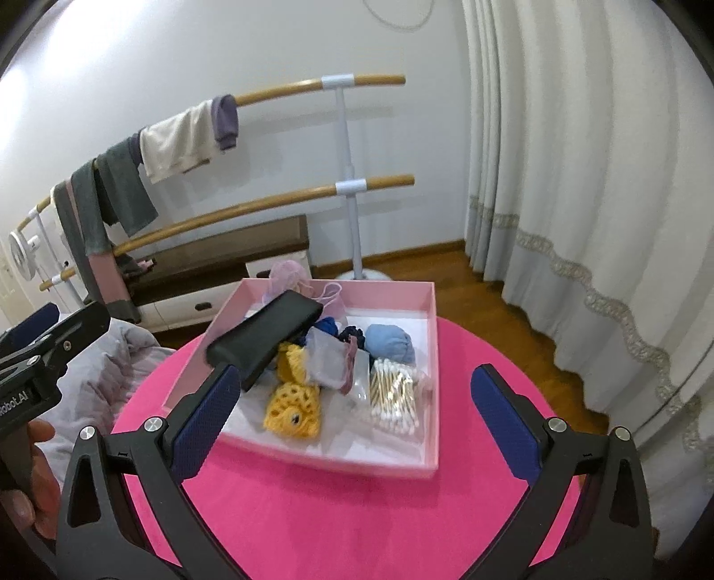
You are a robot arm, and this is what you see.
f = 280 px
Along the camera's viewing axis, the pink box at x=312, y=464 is 21cm out.
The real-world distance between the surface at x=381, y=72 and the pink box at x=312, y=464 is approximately 155cm.
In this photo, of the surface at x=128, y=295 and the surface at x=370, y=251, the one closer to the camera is the surface at x=128, y=295.
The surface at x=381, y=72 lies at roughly 110cm from the camera.
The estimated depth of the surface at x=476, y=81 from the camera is 99cm.
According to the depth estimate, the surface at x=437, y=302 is 146cm from the camera.
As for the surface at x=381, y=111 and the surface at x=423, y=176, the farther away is the surface at x=423, y=176.
